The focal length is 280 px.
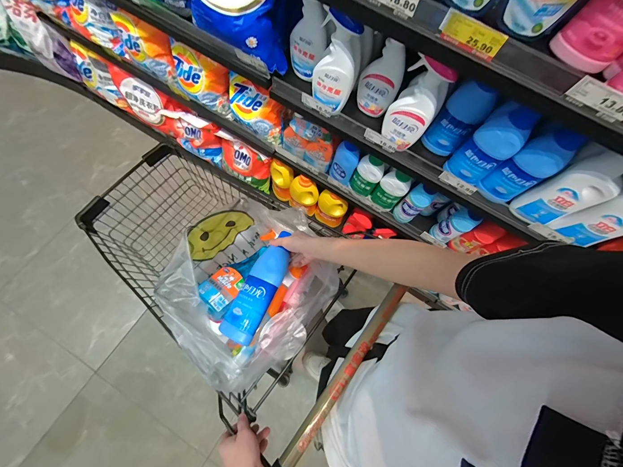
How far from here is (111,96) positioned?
1.381 m

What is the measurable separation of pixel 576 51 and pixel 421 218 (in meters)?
0.671

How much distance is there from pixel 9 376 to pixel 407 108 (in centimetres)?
181.8

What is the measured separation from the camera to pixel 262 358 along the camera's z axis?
54.2 centimetres

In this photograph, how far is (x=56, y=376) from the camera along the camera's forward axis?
1189 millimetres

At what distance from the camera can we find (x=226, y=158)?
1277 mm

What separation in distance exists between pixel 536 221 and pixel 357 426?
0.624 metres

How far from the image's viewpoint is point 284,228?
676mm

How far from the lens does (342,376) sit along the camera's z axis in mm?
479

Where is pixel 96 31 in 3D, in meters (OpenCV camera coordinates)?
(-0.820, -0.773, 1.062)

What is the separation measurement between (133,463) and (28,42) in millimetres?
1951

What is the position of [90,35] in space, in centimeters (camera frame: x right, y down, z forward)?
(-86.6, -77.7, 109.3)

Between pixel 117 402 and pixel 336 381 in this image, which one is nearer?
pixel 336 381

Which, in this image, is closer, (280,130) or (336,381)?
(336,381)

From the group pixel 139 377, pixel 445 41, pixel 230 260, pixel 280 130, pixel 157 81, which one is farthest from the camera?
pixel 139 377

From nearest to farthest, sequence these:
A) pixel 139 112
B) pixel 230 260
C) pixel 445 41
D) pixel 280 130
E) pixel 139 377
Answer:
1. pixel 445 41
2. pixel 230 260
3. pixel 280 130
4. pixel 139 377
5. pixel 139 112

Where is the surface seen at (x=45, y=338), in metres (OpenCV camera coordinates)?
(-1.186, 0.467, 1.239)

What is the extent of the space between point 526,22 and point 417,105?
8.02 inches

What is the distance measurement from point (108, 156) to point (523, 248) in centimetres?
185.4

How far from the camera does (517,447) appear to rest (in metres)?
0.185

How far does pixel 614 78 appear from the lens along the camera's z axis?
38.6 cm

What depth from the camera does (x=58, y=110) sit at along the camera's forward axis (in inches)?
63.04

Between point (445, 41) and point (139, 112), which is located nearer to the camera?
point (445, 41)
